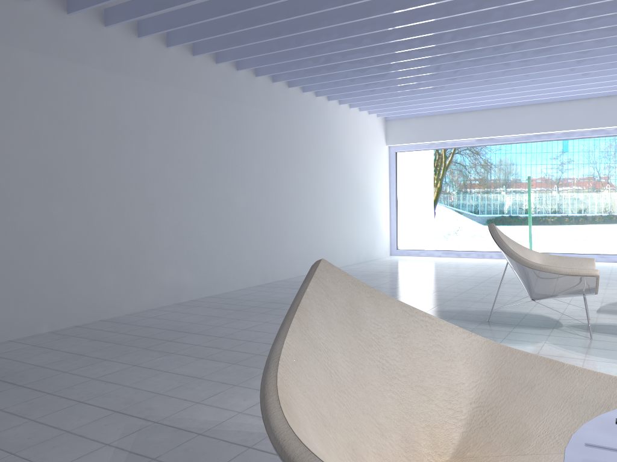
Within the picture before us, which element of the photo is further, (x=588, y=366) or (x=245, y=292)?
(x=245, y=292)

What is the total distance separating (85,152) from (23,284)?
1153 millimetres

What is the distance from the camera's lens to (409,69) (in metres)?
6.39

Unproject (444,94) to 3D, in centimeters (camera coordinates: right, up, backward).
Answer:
(194, 194, -758)

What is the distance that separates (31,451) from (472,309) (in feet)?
11.7

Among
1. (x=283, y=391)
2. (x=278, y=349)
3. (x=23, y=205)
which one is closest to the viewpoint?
(x=283, y=391)

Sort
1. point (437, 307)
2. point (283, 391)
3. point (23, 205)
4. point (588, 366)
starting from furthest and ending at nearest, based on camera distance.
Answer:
point (437, 307)
point (23, 205)
point (588, 366)
point (283, 391)

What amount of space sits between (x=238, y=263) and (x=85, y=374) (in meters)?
3.12

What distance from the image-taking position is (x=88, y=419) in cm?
232

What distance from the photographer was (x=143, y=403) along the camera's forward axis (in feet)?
8.19

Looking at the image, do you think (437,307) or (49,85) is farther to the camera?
(437,307)

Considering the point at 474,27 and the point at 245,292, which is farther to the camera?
the point at 245,292

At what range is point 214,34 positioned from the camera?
4.77 m

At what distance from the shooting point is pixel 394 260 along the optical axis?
8.88 meters

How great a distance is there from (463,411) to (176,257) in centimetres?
414

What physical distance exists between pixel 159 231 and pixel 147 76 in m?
1.43

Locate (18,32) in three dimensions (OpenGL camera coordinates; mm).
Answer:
(-2088, 1436, -3854)

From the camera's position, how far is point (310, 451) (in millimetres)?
910

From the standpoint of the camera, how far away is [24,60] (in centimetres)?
389

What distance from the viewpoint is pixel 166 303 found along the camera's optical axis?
509 centimetres

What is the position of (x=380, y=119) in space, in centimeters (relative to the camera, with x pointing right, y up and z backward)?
(126, 196, -939)

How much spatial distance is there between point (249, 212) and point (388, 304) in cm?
478

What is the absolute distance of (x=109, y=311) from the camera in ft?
14.9
